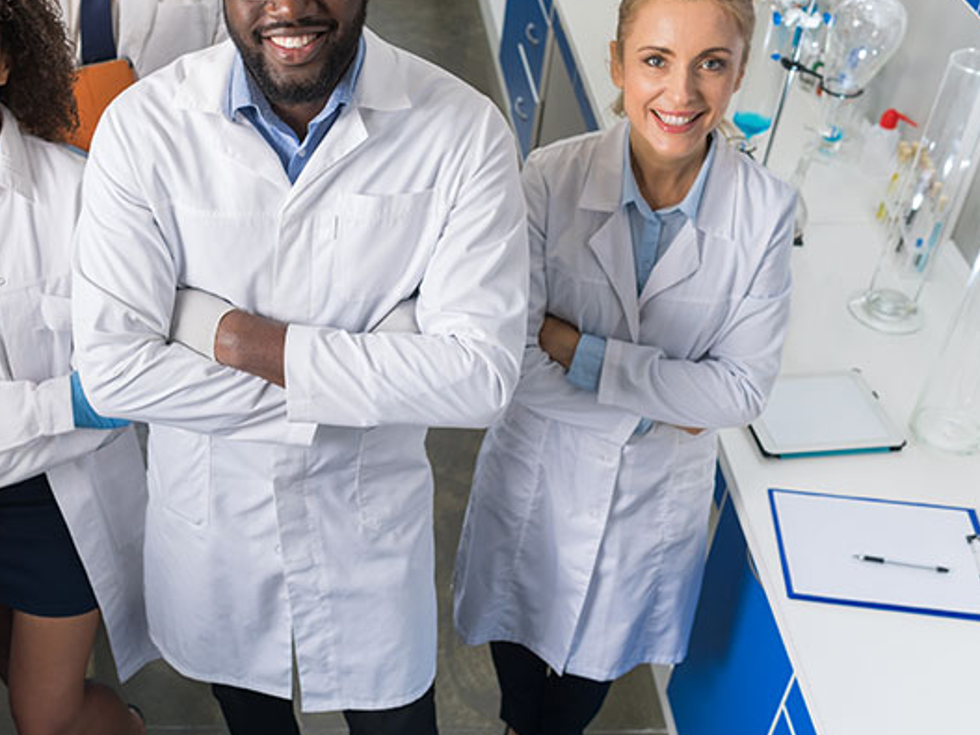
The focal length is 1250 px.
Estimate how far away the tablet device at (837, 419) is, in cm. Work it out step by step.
Opposite edges: (754, 438), (901, 427)
Physical size ≈ 24.6 cm
Size in the image = √((901 − 754)² + (438 − 427)²) = 147 px
Depth = focal length × physical size ÷ size in the image = 1250 × 24.6 ÷ 147 = 209.2 cm
